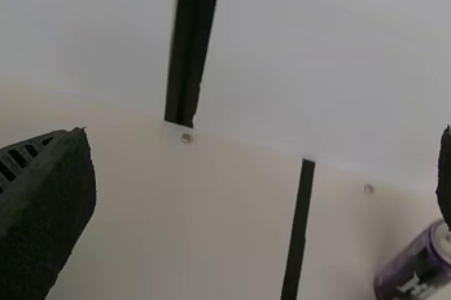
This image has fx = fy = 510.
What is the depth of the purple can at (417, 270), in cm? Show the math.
Physical size ~ 5.3 cm
Endpoints: (403, 249), (432, 292)
Apparent size = sqrt((432 - 403)**2 + (292 - 249)**2) = 52 px
Depth = focal length * physical size / apparent size = 510 * 5.3 / 52 = 52.0 cm
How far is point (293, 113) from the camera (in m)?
0.636
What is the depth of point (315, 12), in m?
0.511
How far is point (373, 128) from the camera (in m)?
0.639
